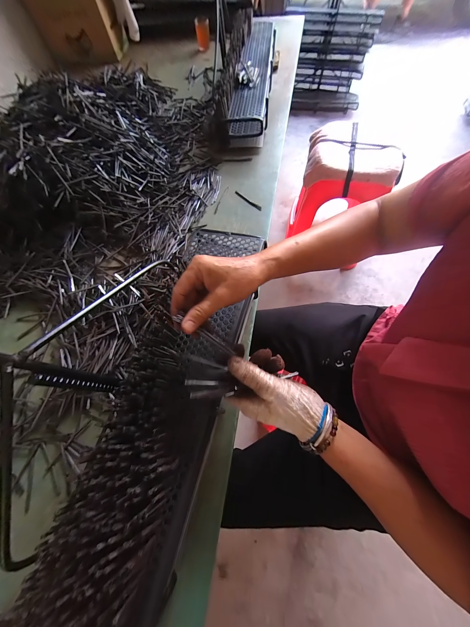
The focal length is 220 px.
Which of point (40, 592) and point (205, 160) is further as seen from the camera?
point (205, 160)

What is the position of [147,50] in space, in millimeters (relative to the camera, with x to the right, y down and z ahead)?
(-391, -1173, 969)

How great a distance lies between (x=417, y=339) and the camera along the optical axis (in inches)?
9.30

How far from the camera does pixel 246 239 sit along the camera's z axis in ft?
1.344

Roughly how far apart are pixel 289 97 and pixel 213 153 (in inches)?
15.42

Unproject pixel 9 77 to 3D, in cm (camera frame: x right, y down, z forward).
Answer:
(-94.7, -99.4, 91.4)

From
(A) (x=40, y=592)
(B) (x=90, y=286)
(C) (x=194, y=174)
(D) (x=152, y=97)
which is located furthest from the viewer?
(D) (x=152, y=97)

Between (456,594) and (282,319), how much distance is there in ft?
1.322

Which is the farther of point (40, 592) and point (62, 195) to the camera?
point (62, 195)

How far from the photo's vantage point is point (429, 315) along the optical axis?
0.224m

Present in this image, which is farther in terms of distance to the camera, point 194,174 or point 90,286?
point 194,174

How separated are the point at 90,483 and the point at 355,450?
29.9 centimetres

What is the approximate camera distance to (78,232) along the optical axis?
20.59 inches

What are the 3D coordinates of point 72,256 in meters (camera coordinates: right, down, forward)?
(-0.384, -0.136, 0.513)

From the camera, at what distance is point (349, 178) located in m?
0.794

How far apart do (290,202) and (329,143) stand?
575 mm

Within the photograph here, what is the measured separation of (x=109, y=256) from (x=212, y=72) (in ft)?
2.984

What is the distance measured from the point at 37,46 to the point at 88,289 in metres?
1.196

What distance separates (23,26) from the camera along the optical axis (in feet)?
2.716

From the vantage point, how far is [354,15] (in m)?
1.608

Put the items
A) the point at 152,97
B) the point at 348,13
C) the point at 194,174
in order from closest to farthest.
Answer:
the point at 194,174 → the point at 152,97 → the point at 348,13

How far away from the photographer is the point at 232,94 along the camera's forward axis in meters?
0.626

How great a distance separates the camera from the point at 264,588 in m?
0.738
